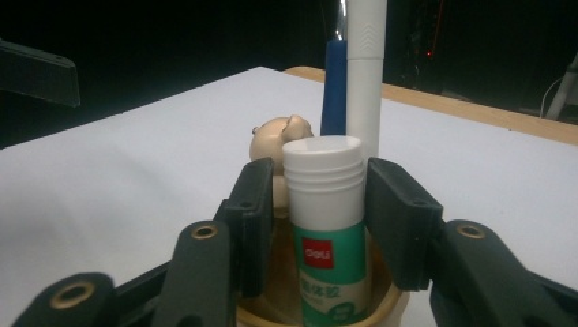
Q: If you stretched a string from the blue pen at (x=334, y=85) straight to the glue stick at (x=323, y=225), how long would it be in mm? Format: JSON
A: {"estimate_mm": 55}
Q: Please give distance of pixel (x=494, y=85) from the white pen at (x=367, y=70). [mm] Format: JSON
A: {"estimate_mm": 1788}
Q: In terms of distance to the camera, which is greater: the blue pen at (x=334, y=85) or the glue stick at (x=323, y=225)? Format: JSON
A: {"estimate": "blue pen"}
Q: Would you say the white pen at (x=367, y=70) sits under 45mm away from the camera? Format: JSON
A: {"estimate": false}
Q: Is pixel (x=492, y=149) further back in the scene than pixel (x=342, y=173)? Format: JSON
A: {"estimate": true}
Q: So how far away from us is pixel (x=376, y=74) in this picture in mm? Format: JSON
A: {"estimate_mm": 102}
Q: Please report the distance between the lens and pixel (x=541, y=106). [mm] Format: JSON
A: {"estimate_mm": 1366}
